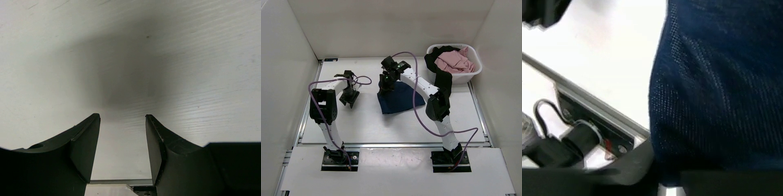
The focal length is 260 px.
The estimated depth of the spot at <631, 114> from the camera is 44.1 centimetres.
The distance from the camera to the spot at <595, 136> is 52.0 centimetres.
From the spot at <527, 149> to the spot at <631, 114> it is 17.3 centimetres.
